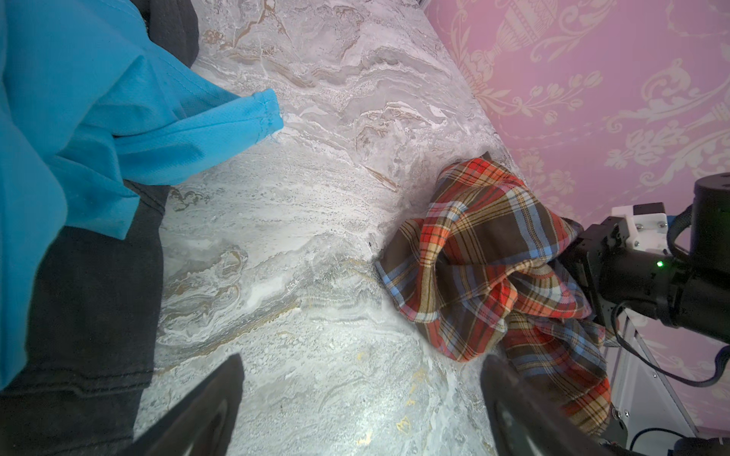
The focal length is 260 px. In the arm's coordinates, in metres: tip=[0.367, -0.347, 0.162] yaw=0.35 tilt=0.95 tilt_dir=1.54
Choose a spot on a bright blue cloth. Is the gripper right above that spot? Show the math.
Bright blue cloth: pixel (110, 114)
Spot straight below the gripper: (279, 354)
Offset right in the image ≈ -0.117 m
Offset up in the image ≈ 0.114 m
Image right, in the arm's axes = (cos(yaw), sin(yaw)) = (cos(0.35), sin(0.35)) = (0.939, 0.343)
Image up, in the arm's axes = (-sin(yaw), cos(yaw)) = (-0.343, 0.939)
Move = offset right × image right + offset up × image up = -0.117 × (0.939, 0.343) + 0.114 × (-0.343, 0.939) = (-0.149, 0.067) m
New position = tip + move = (0.367, -0.347) + (-0.149, 0.067) = (0.218, -0.280) m
Distance to move = √((-0.149)² + 0.067²) = 0.163 m
Lined up (within 0.02 m)? 0.163 ≥ 0.02, so no
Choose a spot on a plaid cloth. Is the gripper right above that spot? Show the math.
Plaid cloth: pixel (472, 282)
Spot straight below the gripper: (279, 354)
Offset right in the image ≈ 0.167 m
Offset up in the image ≈ 0.057 m
Image right, in the arm's axes = (cos(yaw), sin(yaw)) = (cos(0.35), sin(0.35)) = (0.939, 0.343)
Image up, in the arm's axes = (-sin(yaw), cos(yaw)) = (-0.343, 0.939)
Move = offset right × image right + offset up × image up = 0.167 × (0.939, 0.343) + 0.057 × (-0.343, 0.939) = (0.137, 0.111) m
New position = tip + move = (0.367, -0.347) + (0.137, 0.111) = (0.504, -0.236) m
Distance to move = √(0.137² + 0.111²) = 0.176 m
Lined up (within 0.02 m)? 0.176 ≥ 0.02, so no
